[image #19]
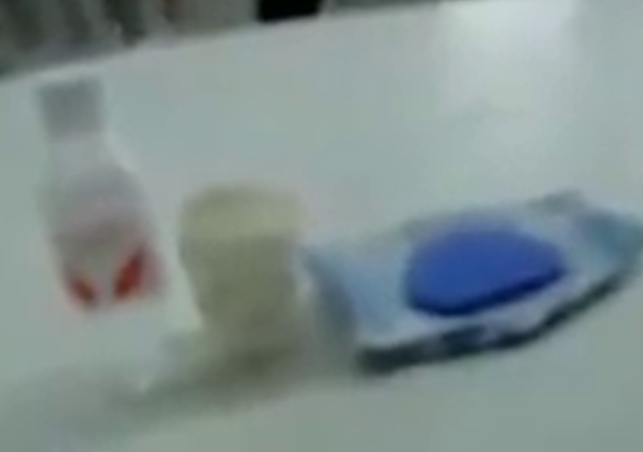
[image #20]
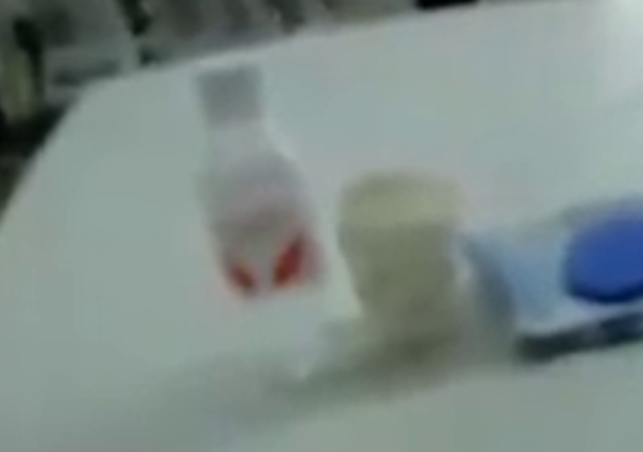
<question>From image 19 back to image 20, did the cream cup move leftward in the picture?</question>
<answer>no</answer>
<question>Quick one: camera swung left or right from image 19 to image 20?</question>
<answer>left</answer>
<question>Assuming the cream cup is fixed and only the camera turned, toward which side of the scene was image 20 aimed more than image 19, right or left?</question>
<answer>left</answer>
